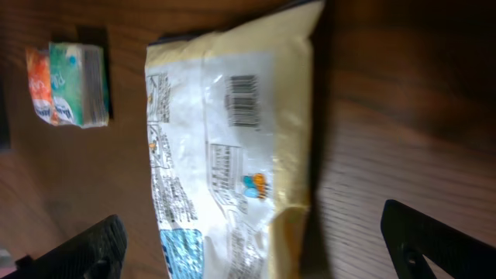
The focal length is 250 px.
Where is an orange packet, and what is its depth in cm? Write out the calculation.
Location: (36, 56)
Opposite edges: (35, 48), (46, 121)
Apparent size = √((46 - 35)² + (121 - 48)²) = 74 px
Real size ≈ 7.4 cm
Distance from the camera = focal length · real size / apparent size = 250 · 7.4 / 74 = 25.0 cm
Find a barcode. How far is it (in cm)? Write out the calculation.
Location: (242, 96)
Opposite edges: (240, 76), (244, 126)
Apparent size = √((244 - 240)² + (126 - 76)²) = 50 px
Real size ≈ 2.5 cm
Distance from the camera = focal length · real size / apparent size = 250 · 2.5 / 50 = 12.5 cm
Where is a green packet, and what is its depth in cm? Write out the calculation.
Location: (78, 78)
Opposite edges: (76, 43), (81, 127)
Apparent size = √((81 - 76)² + (127 - 43)²) = 84 px
Real size ≈ 7.3 cm
Distance from the camera = focal length · real size / apparent size = 250 · 7.3 / 84 = 21.7 cm
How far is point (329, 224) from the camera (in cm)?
15.3
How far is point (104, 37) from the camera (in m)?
0.231
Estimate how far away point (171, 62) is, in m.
0.148
